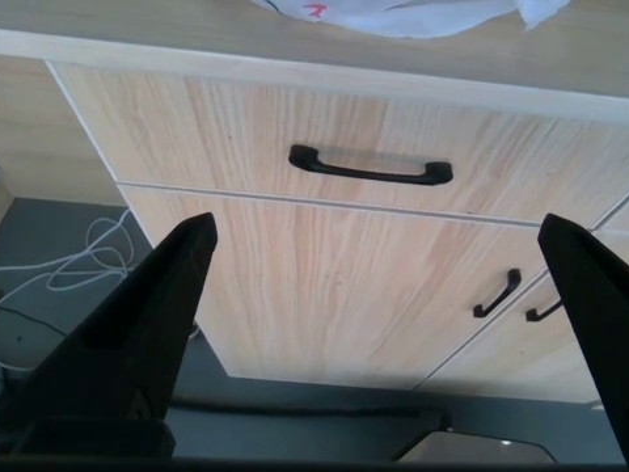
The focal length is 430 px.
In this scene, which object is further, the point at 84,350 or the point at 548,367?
the point at 548,367

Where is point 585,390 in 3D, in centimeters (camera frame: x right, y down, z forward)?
(58.8, 33.5, 91.0)

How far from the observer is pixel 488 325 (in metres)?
0.631

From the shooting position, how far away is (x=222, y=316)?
67.3cm

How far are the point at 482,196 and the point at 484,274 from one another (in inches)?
6.03

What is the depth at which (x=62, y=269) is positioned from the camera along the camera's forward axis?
1.141m

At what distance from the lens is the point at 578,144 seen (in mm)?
313

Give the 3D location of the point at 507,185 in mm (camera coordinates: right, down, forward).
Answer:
(162, -42, 359)

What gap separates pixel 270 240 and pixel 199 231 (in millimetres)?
347

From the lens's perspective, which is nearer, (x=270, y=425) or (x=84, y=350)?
(x=84, y=350)

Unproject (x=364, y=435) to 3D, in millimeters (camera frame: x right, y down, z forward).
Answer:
(115, 453, 986)

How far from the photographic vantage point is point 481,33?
29.8 cm

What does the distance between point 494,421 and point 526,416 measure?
0.081 meters

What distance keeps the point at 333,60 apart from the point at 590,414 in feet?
3.698

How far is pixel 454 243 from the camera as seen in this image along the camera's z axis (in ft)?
1.453

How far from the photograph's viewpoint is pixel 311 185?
382 mm

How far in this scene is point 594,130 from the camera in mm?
300

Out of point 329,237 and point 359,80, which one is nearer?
point 359,80

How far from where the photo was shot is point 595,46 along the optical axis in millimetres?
297

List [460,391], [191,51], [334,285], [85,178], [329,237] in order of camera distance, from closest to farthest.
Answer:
[191,51], [329,237], [334,285], [460,391], [85,178]

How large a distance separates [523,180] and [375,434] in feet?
2.648

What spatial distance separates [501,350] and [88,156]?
994 mm

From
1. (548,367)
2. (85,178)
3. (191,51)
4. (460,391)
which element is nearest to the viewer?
(191,51)
